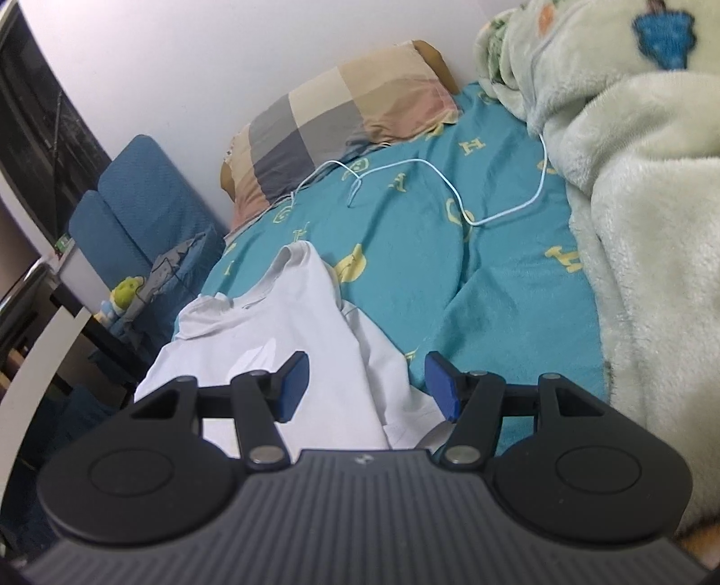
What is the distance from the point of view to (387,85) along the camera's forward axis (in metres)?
0.796

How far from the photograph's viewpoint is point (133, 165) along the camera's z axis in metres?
1.085

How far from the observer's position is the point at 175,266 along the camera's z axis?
98.1 centimetres

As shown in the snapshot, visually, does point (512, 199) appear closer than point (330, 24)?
Yes

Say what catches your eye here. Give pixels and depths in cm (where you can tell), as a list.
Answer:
- thin white cable (456, 195)
- fluffy pale green blanket (630, 203): 11.1 cm

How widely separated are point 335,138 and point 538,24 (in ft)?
2.138

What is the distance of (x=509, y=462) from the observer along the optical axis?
0.169 feet

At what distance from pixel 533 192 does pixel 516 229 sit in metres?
0.066

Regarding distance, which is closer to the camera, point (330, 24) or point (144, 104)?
point (330, 24)

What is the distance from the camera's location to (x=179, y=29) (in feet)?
2.728

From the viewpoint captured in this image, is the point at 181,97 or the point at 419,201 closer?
the point at 419,201

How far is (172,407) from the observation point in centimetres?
7.5

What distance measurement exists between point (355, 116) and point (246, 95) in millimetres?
504

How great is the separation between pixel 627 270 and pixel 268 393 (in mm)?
150

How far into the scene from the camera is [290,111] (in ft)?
2.913

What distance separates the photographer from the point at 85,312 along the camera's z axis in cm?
66.3

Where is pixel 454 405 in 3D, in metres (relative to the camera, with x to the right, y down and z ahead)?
(0.027, 0.038, 0.093)

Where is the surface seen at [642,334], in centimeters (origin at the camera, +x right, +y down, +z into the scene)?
(11.1, 2.2, 9.9)
